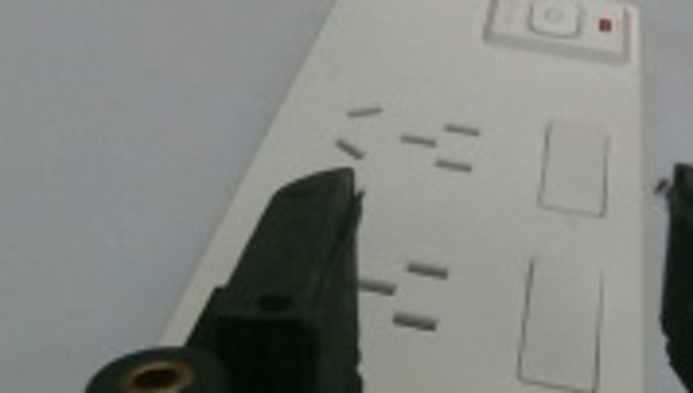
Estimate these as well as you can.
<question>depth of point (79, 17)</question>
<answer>Approximately 268 millimeters.</answer>
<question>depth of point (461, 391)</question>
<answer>Approximately 144 millimeters.</answer>
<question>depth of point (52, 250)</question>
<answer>Approximately 198 millimeters.</answer>
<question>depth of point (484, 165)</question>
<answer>Approximately 185 millimeters.</answer>
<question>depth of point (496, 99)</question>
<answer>Approximately 202 millimeters.</answer>
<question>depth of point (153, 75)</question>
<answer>Approximately 247 millimeters.</answer>
